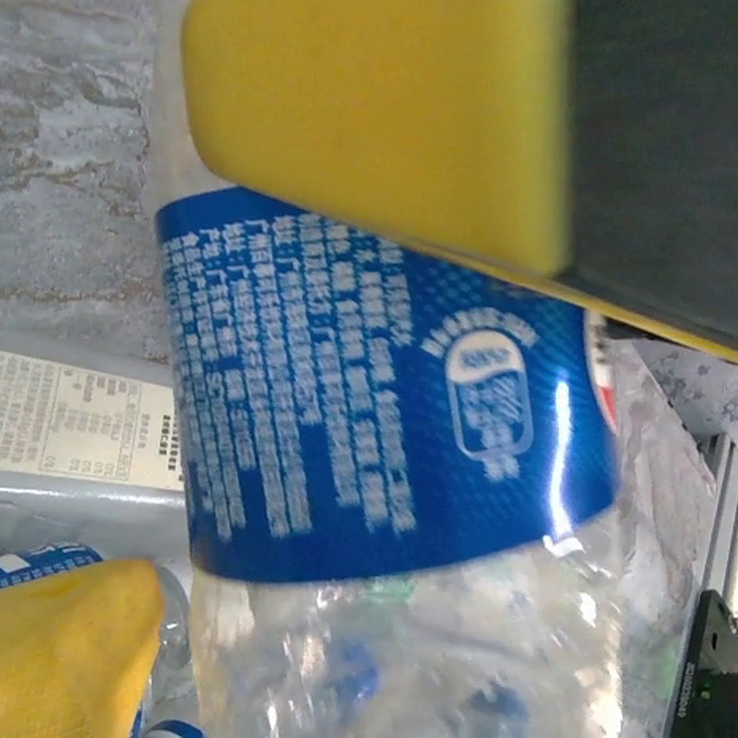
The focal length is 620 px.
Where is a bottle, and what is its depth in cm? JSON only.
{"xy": [404, 477], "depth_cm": 6.0}
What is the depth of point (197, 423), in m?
0.065
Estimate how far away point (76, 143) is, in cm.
26.7
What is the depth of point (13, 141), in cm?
24.9
